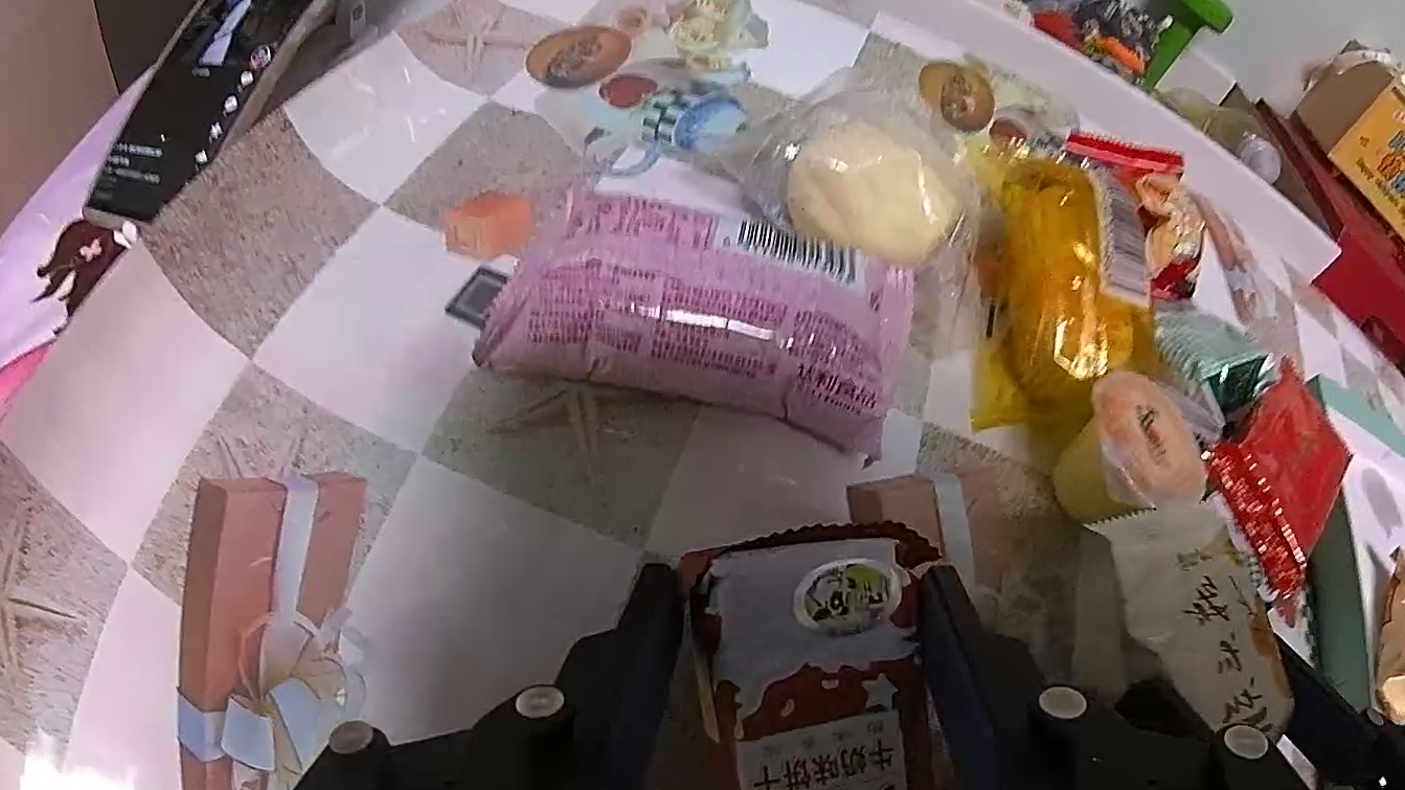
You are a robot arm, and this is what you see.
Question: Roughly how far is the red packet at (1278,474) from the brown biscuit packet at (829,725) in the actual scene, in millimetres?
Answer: 186 mm.

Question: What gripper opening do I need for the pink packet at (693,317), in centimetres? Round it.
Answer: 5 cm.

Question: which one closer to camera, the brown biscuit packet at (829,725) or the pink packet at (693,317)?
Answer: The brown biscuit packet.

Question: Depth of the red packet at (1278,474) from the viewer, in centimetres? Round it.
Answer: 18 cm.

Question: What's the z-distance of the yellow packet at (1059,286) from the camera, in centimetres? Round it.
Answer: 18 cm.

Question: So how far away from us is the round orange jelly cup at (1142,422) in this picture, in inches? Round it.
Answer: 6 in.

